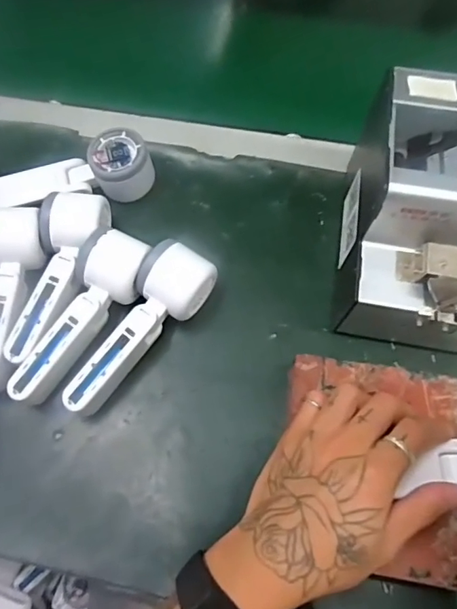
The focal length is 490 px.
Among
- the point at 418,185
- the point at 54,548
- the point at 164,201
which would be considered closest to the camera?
the point at 418,185

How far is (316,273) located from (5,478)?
0.323 meters

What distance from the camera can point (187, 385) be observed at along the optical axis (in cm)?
43.2

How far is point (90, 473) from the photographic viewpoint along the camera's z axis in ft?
1.328

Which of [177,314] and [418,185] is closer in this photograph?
[418,185]

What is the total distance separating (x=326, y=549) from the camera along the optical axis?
30.7cm

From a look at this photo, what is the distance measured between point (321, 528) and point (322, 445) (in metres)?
0.049

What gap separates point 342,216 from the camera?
0.487 m

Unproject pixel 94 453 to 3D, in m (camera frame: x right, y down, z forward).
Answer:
(-0.111, 0.123, 0.411)

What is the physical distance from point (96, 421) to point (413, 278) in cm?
28.4

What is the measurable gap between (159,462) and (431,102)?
13.89 inches

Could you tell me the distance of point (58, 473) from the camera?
40.4cm

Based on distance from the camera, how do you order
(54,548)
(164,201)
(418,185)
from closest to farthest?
1. (418,185)
2. (54,548)
3. (164,201)

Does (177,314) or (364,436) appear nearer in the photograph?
(364,436)

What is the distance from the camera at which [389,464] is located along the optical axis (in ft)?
1.041

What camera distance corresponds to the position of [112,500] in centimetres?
39.7

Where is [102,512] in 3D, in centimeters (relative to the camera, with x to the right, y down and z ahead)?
(-9.9, 16.2, 39.2)

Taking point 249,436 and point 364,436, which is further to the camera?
point 249,436

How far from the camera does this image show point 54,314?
0.415 metres

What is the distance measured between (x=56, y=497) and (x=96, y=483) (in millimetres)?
33

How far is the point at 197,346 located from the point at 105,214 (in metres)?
0.151

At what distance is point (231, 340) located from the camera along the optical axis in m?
0.446

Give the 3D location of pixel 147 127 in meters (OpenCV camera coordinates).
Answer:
(-0.088, -0.193, 0.516)
